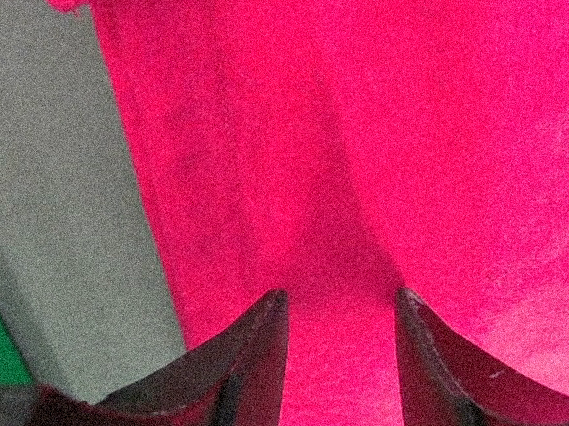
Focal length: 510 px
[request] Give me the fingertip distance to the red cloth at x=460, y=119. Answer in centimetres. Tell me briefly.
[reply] 6.1 cm, roughly.
